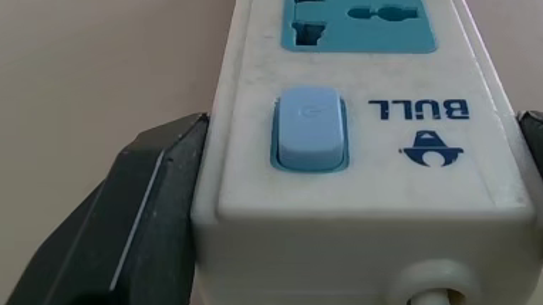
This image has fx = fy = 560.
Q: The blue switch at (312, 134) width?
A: ~1.1 cm
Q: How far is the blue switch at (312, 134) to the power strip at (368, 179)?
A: ~1.2 cm
